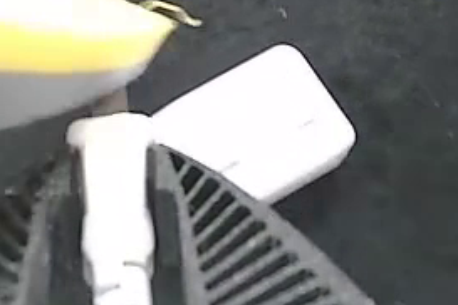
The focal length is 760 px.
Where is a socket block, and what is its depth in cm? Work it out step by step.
Location: (255, 121)
Edge pixels: (220, 75), (288, 193)
Apparent size = sqrt((288 - 220)^2 + (193 - 75)^2) = 136 px
Physical size ≈ 3.3 cm
Depth = focal length * physical size / apparent size = 760 * 3.3 / 136 = 18.4 cm
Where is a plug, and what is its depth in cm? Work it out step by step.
Location: (118, 248)
Edge pixels: (82, 257), (153, 248)
Apparent size = sqrt((153 - 82)^2 + (257 - 248)^2) = 72 px
Physical size ≈ 1.1 cm
Depth = focal length * physical size / apparent size = 760 * 1.1 / 72 = 11.6 cm
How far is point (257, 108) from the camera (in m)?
0.184
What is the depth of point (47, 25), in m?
0.104
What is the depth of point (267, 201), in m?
0.180
